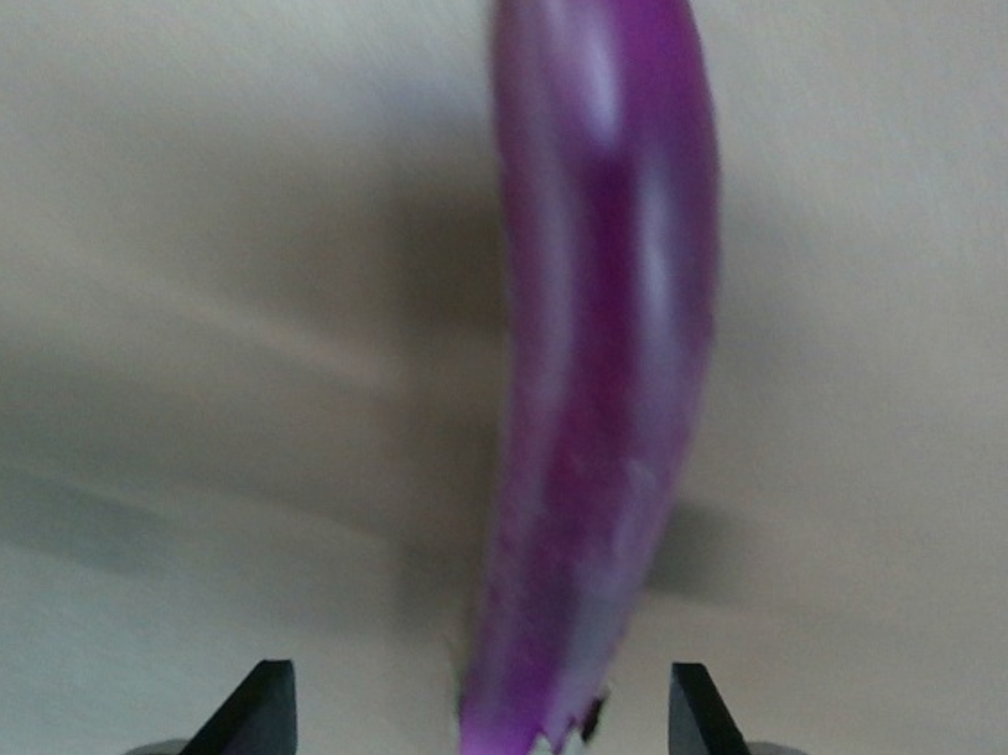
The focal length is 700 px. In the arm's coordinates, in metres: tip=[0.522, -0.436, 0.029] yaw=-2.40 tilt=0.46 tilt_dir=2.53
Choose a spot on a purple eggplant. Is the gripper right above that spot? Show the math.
Purple eggplant: at (603, 108)
Spot straight below the gripper: (480, 640)
Offset right in the picture: about 0.027 m
Offset up in the picture: about 0.123 m
Picture right, in the arm's axes = (cos(yaw), sin(yaw)) = (cos(-2.40), sin(-2.40)) = (-0.737, -0.675)
Picture up, in the arm's axes = (-sin(yaw), cos(yaw)) = (0.675, -0.737)
Move = offset right * picture right + offset up * picture up = 0.027 * (-0.737, -0.675) + 0.123 * (0.675, -0.737) = (0.063, -0.109) m
Goal = tip + move = (0.522, -0.436) + (0.063, -0.109) = (0.585, -0.545) m
Length of the move = sqrt(0.063^2 + (-0.109)^2) = 0.126 m
Lined up (within 0.02 m)? 0.126 >= 0.02, so no
